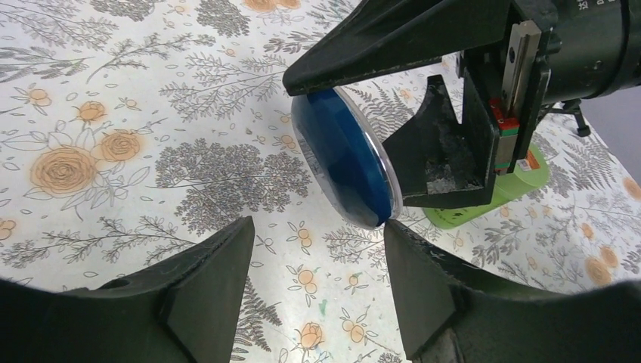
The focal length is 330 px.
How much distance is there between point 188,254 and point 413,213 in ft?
0.891

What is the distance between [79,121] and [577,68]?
0.325 meters

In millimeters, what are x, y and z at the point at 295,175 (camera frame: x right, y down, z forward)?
(-25, -8, 303)

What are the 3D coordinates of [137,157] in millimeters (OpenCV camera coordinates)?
(-148, -22, 260)

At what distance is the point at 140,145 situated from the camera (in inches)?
10.43

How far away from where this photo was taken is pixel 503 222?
0.374 meters

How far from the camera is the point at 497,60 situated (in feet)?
0.514

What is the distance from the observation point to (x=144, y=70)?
297mm

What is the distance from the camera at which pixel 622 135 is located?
544mm

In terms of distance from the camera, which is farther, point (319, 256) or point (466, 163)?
point (319, 256)

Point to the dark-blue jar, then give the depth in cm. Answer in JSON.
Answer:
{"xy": [340, 159], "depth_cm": 12.0}

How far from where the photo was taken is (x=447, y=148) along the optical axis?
18.6 centimetres

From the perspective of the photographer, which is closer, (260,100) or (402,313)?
(402,313)

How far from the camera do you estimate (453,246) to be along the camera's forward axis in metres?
0.333

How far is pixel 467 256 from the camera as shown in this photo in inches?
13.11

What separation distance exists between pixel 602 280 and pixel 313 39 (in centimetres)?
45.7

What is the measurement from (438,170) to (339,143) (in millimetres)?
83

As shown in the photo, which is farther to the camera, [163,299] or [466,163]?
[466,163]
